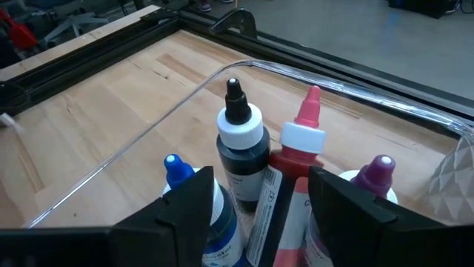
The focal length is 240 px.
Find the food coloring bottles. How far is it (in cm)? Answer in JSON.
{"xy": [238, 137], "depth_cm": 13.1}
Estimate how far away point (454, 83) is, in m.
1.50
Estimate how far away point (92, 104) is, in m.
0.34
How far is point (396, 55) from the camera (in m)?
1.76
